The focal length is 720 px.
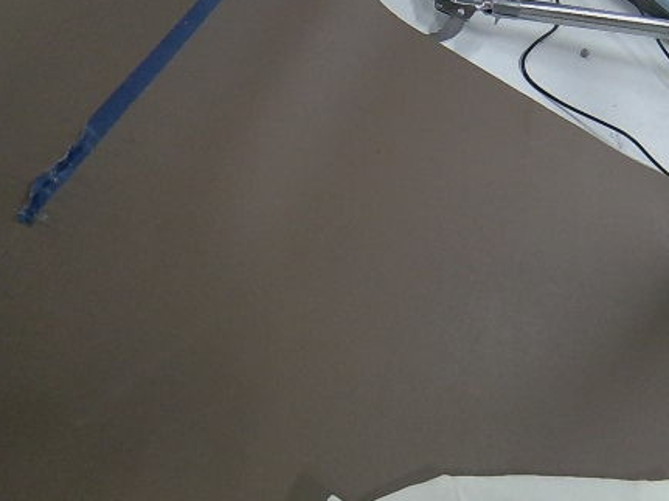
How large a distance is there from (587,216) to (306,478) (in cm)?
24.9

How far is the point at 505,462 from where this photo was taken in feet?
1.046

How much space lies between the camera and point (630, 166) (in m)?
0.477

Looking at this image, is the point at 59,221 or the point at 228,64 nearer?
the point at 59,221

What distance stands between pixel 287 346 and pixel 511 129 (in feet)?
0.735

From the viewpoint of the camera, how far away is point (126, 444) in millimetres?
267

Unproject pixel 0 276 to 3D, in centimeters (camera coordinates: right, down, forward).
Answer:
(-12.8, 1.0, 28.6)

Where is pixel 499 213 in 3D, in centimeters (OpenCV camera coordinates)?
(9.3, -2.1, 40.6)

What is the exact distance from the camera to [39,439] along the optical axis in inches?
10.18

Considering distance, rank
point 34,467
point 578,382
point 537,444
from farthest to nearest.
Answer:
point 578,382 → point 537,444 → point 34,467

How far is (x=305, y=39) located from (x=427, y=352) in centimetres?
20.0

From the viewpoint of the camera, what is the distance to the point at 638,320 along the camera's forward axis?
40.0 centimetres

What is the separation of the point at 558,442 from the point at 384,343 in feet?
0.319

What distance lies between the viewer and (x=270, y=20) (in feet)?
1.387

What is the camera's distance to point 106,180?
0.327 metres

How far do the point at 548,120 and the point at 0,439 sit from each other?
0.367 meters

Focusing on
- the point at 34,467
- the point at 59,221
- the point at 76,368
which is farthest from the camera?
the point at 59,221

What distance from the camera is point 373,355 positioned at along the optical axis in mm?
326

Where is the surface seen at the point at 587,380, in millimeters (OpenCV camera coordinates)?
(131, 67, 363)

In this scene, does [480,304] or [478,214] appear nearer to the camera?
[480,304]

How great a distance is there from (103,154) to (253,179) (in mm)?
68

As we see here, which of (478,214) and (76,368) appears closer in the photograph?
(76,368)

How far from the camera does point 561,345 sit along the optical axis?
0.370 metres
